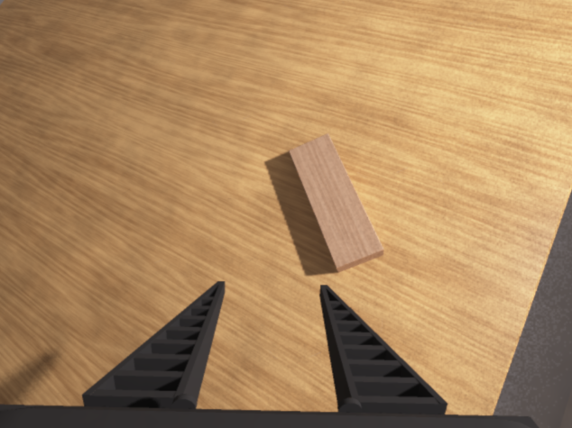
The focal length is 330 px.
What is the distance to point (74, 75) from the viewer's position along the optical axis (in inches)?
18.48

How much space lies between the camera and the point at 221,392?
27.5 cm

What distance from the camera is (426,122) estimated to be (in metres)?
0.310

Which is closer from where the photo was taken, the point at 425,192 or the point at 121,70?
the point at 425,192

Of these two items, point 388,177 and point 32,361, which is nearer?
point 388,177

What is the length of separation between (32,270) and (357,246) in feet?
1.182

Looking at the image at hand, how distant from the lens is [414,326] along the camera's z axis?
10.05 inches

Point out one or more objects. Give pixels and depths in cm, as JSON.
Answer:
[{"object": "block", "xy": [336, 204], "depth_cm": 28.2}]

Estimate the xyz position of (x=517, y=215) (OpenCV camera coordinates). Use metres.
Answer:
(0.186, 0.002, 0.263)

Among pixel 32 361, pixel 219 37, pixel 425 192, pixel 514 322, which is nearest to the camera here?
pixel 514 322

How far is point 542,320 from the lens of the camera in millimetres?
807

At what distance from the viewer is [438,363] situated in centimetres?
24.3

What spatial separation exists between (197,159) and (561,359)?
94.6 cm

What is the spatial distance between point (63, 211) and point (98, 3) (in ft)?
1.163

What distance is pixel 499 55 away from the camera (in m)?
0.314

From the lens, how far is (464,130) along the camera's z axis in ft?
0.979

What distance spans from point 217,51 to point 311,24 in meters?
0.120

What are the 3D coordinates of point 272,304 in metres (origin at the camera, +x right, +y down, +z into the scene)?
(-0.012, 0.080, 0.289)
